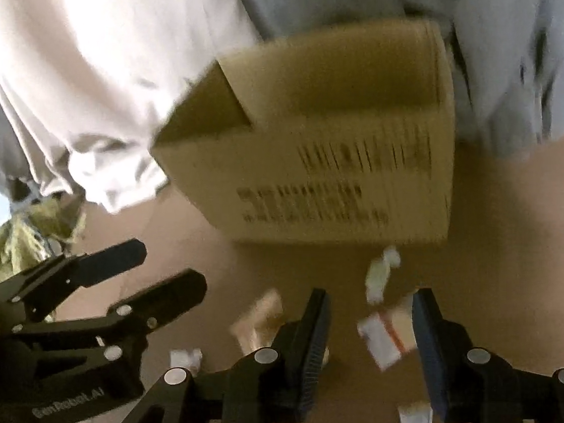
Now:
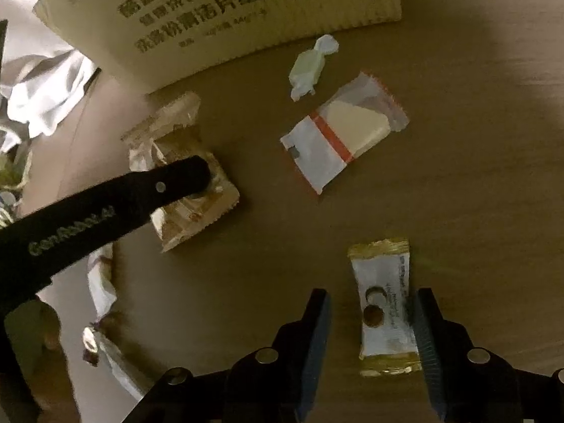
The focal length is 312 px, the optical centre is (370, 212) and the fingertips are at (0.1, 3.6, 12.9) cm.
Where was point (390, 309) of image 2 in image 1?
out of view
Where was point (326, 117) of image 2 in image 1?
[390, 319]
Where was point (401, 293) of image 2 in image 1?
out of view
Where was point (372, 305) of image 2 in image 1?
out of view
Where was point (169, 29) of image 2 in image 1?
[274, 216]
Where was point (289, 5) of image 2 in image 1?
[372, 229]
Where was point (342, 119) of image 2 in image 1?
[401, 323]
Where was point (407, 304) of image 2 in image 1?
out of view
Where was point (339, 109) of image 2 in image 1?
[400, 315]
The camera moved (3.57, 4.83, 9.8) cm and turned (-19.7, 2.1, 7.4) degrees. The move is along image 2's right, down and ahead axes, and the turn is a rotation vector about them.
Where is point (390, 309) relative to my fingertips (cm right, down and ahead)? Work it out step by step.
Same point in image 1: out of view, so can't triangulate
Estimated depth ≈ 12.1 cm
Right of the camera = (x − centre x) × depth / focal length = (390 − 370) × 12.1 / 312 = 0.8 cm
Down from the camera = (y − centre y) × depth / focal length = (309 − 212) × 12.1 / 312 = 3.8 cm
Offset = (right, down, depth) − fingertips = (0.8, 3.8, 12.1) − (0.1, 3.6, 12.9) = (0.7, 0.2, -0.8) cm
Between the fingers? yes
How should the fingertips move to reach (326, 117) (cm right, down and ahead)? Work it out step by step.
Same point in image 1: (390, 319)
Lens distortion: too large to triangulate
Estimated depth ≈ 15.3 cm
Right of the camera ≈ -2.3 cm
Down from the camera ≈ -4.9 cm
Offset = (right, down, depth) − fingertips = (-2.3, -4.9, 15.3) − (0.1, 3.6, 12.9) = (-2.4, -8.5, 2.4) cm
Between the fingers? no
